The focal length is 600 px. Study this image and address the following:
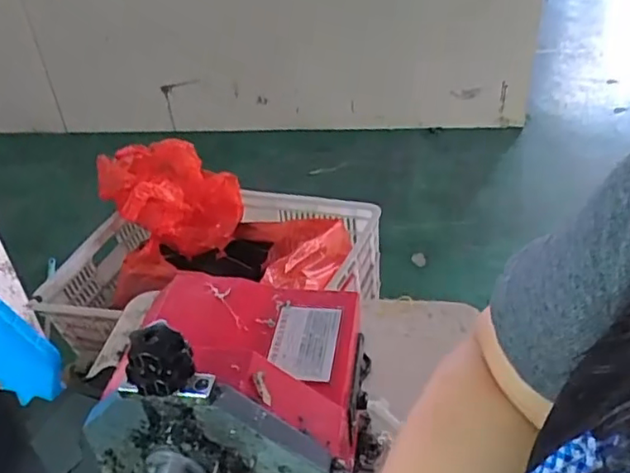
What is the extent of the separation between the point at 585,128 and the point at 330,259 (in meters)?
1.74

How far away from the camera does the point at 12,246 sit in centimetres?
246.6

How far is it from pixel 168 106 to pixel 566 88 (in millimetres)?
1750

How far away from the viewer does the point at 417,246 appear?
2.09 metres

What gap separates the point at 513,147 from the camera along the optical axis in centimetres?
251.2

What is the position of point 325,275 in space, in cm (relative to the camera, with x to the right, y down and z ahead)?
(1.9, 7.1, 108.1)

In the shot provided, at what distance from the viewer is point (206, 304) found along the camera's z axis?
2.037 feet

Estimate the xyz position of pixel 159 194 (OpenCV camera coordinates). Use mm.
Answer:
(-312, -84, 1196)

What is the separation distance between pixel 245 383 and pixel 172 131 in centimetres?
255.0

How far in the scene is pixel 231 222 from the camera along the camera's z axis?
1256 millimetres

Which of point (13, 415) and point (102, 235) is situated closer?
point (13, 415)

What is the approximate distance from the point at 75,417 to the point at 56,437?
0.084 feet

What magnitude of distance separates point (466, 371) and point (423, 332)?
467 millimetres

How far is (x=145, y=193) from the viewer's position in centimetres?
118.6

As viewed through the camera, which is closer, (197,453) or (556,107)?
(197,453)

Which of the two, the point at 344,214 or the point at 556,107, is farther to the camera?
the point at 556,107

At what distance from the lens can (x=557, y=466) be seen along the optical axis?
22.4 cm

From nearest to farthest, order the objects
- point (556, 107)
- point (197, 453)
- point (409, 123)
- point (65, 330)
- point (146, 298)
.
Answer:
point (197, 453) < point (146, 298) < point (65, 330) < point (556, 107) < point (409, 123)

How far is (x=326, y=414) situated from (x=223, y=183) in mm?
816

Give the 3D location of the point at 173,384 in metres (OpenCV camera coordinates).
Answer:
(-0.099, 0.103, 0.415)

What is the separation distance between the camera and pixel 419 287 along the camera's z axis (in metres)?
1.98

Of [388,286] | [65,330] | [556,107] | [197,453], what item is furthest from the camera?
[556,107]

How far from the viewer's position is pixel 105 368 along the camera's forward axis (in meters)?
0.81
